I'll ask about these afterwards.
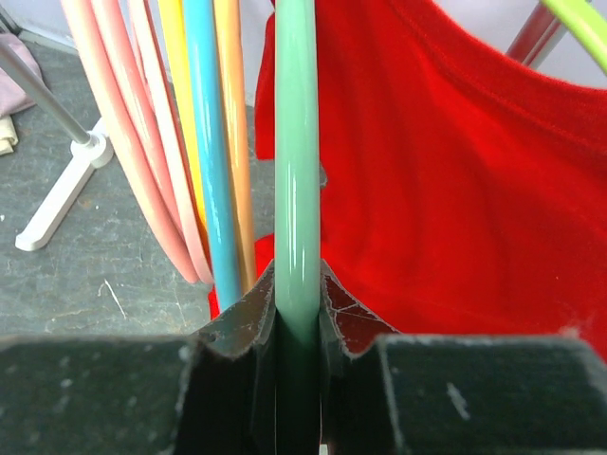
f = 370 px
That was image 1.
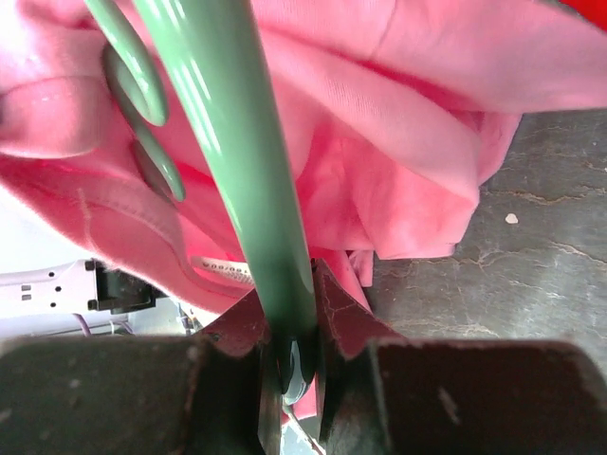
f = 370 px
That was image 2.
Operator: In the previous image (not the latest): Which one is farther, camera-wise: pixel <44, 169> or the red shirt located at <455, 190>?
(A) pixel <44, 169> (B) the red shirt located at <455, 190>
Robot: (A) pixel <44, 169>
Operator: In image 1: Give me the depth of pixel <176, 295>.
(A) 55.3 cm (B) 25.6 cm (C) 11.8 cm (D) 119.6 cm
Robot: (A) 55.3 cm
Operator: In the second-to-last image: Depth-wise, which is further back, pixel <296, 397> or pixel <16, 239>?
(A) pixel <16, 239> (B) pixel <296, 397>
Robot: (A) pixel <16, 239>
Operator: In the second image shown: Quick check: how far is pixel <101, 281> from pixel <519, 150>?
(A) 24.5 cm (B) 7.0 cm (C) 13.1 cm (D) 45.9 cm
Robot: (D) 45.9 cm
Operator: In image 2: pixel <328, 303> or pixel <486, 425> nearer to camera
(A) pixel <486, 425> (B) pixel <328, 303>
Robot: (A) pixel <486, 425>
